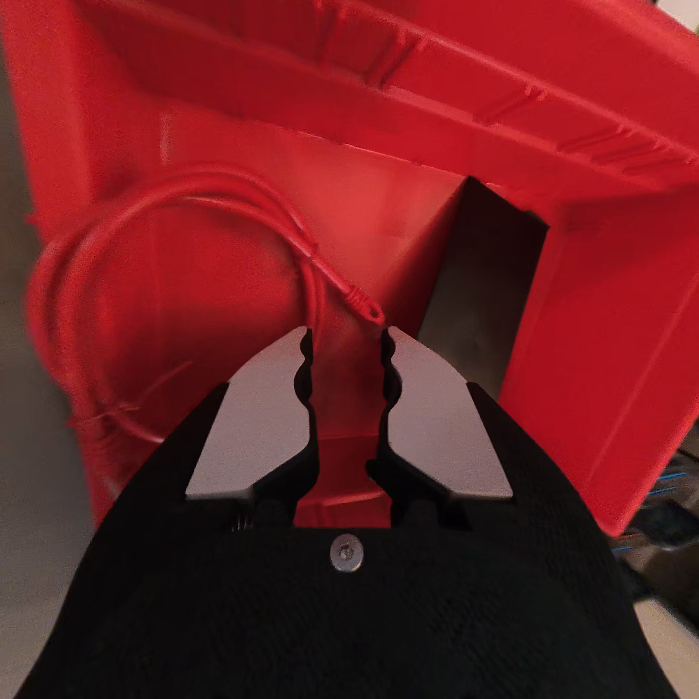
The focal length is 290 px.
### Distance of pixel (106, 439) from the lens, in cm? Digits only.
10.5

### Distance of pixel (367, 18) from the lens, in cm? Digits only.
7.7

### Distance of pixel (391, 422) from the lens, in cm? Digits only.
8.0

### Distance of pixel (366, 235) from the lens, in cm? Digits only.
17.2

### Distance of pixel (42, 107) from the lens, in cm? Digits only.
8.2

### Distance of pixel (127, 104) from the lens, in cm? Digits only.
10.8

